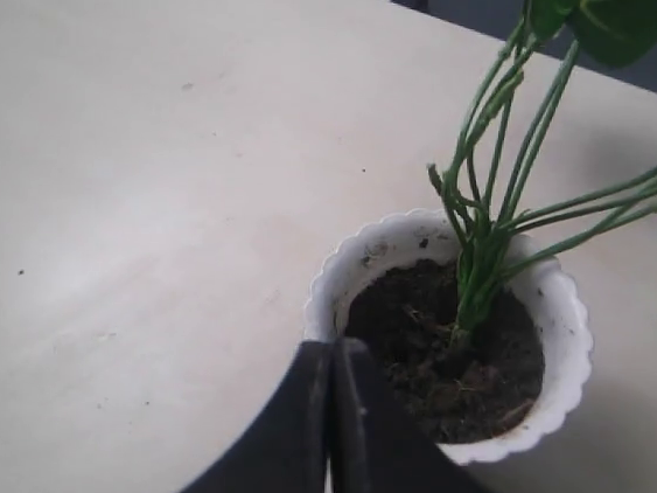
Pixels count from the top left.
[INFO] pixel (533, 467) ↔ the white scalloped pot near (560, 321) distance (cm): 9.0
[INFO] pixel (268, 193) ↔ pixel (145, 69) distance (cm): 19.3
[INFO] pixel (467, 478) ↔ pixel (167, 213) distance (cm): 37.0
[INFO] pixel (364, 25) ↔ pixel (30, 355) distance (cm): 37.9
[INFO] closer to camera (pixel (467, 478) vs the white scalloped pot near (560, 321)): pixel (467, 478)
[INFO] pixel (145, 69) camera distance (cm): 51.0
